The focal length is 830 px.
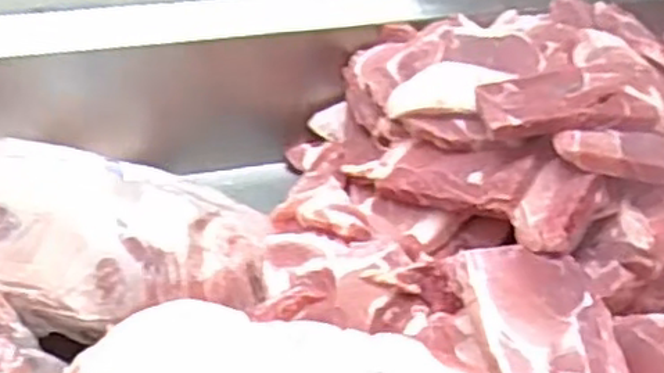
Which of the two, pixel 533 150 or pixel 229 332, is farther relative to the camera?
pixel 533 150

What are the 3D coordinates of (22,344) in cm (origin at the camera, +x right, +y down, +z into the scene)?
(-22.4, 11.5, 60.0)

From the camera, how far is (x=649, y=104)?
2.454 ft

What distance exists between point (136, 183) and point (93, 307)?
0.127 meters

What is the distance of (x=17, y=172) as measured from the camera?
0.742 metres

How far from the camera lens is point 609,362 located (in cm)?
63.0

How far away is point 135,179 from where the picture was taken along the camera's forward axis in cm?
78.1

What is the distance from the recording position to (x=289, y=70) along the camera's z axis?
98.6 cm

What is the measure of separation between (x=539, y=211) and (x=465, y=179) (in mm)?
83

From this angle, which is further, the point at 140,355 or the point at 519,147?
the point at 519,147

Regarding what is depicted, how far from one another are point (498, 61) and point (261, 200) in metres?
0.343

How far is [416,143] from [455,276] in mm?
177

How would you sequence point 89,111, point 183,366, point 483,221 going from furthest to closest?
point 89,111, point 483,221, point 183,366

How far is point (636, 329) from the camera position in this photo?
2.223ft

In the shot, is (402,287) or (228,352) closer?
(228,352)

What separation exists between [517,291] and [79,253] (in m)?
0.368

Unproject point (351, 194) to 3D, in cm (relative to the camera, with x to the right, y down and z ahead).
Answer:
(2.0, 0.9, 86.4)

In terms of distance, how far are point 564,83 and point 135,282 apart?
437 millimetres

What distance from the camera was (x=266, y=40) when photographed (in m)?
0.975

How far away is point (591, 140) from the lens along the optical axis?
74.2 centimetres

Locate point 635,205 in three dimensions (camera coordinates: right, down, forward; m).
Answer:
(0.275, 0.018, 0.746)

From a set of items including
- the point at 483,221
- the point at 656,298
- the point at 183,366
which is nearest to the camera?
the point at 183,366

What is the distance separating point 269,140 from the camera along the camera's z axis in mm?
1013
